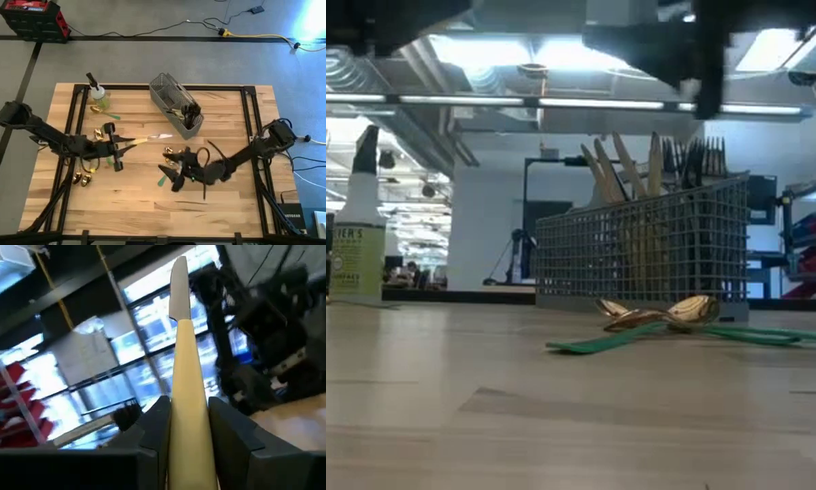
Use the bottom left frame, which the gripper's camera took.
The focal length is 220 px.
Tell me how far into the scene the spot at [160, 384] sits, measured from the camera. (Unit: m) The camera is 3.514 m from the spot at [160, 384].
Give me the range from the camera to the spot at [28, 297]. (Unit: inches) I'd say 136.7 in.
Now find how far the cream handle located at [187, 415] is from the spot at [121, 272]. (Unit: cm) Close to 338.1 cm.
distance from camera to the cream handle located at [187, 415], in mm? About 95 mm from the camera.
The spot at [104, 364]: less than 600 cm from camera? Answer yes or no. Yes
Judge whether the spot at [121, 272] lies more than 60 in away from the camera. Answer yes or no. Yes
